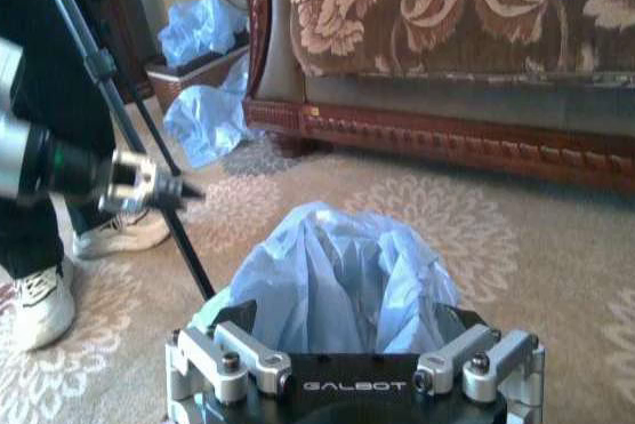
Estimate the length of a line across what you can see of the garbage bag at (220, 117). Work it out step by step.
Real size ≈ 25.8 cm
Opposite edges: (202, 85), (236, 144)
Size in pixels = √((236 - 202)² + (144 - 85)²) = 68 px
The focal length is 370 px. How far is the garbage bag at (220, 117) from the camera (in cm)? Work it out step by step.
Distance from the camera = focal length × real size / size in pixels = 370 × 25.8 / 68 = 140.4 cm
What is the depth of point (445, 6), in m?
0.729
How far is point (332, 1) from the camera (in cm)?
87.0
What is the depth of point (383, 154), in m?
1.156
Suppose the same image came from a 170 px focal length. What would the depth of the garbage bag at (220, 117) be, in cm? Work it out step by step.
Distance from the camera = focal length × real size / size in pixels = 170 × 25.8 / 68 = 64.5 cm
